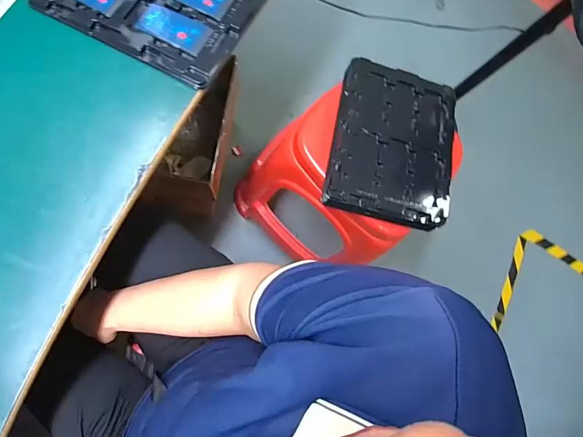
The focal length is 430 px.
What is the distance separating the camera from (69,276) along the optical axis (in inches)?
15.30

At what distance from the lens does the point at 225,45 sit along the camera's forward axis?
455 mm

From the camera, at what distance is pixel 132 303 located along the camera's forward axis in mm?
486

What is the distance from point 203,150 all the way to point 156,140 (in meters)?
0.549

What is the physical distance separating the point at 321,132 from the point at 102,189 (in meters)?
0.439

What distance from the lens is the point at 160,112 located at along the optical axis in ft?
1.414

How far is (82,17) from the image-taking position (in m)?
0.417

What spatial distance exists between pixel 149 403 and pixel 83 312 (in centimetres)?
19.6

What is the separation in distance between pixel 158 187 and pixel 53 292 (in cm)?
58.6

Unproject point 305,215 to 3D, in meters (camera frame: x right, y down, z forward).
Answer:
(0.039, -0.008, 1.148)

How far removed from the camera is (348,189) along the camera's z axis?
68.6cm

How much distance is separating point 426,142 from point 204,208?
564 millimetres

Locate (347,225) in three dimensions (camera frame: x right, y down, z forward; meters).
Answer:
(0.106, 0.014, 0.800)

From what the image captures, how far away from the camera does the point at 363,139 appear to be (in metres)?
0.705

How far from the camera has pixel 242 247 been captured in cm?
113.2

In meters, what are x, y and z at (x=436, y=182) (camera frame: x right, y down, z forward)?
(0.256, -0.058, 0.717)

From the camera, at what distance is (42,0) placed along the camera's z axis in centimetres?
40.3
